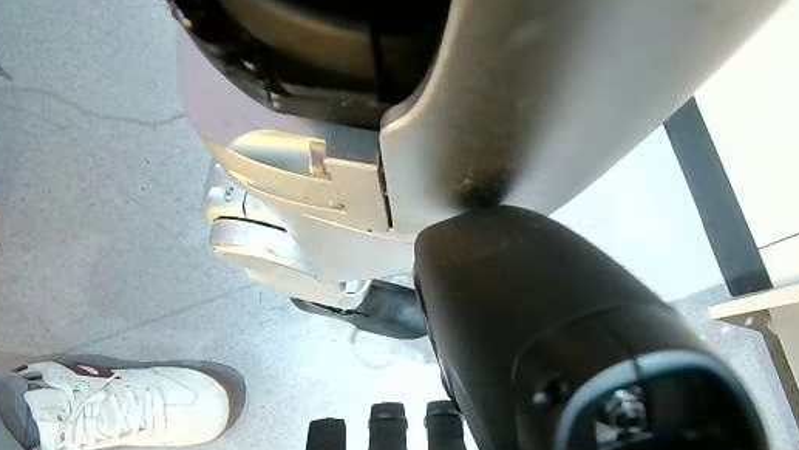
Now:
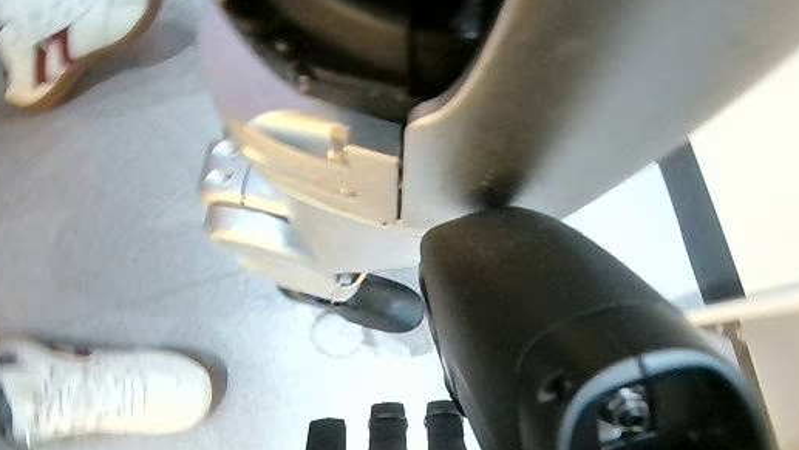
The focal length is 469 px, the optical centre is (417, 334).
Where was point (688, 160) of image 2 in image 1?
[705, 148]
